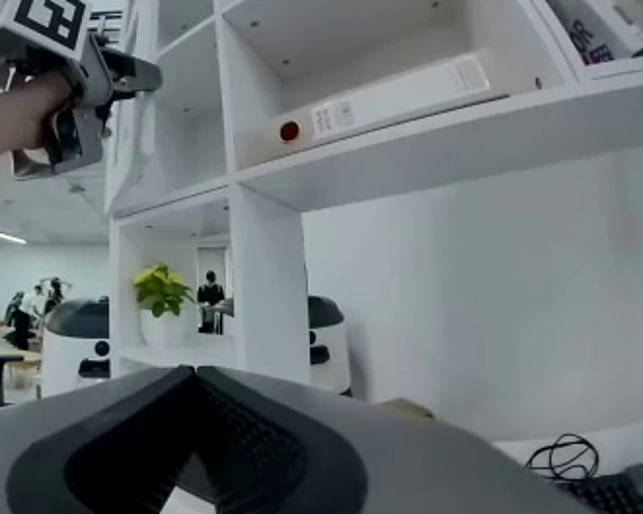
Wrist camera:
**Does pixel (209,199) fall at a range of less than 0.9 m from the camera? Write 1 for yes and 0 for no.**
1

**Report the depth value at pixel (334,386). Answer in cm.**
I'd say 121.5 cm.

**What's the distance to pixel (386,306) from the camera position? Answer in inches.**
Roughly 47.6 in.

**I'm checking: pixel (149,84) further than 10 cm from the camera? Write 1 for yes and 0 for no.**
1

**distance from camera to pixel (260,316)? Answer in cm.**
I'd say 38.6 cm.

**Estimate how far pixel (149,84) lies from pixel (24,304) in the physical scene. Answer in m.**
About 5.778 m apart.

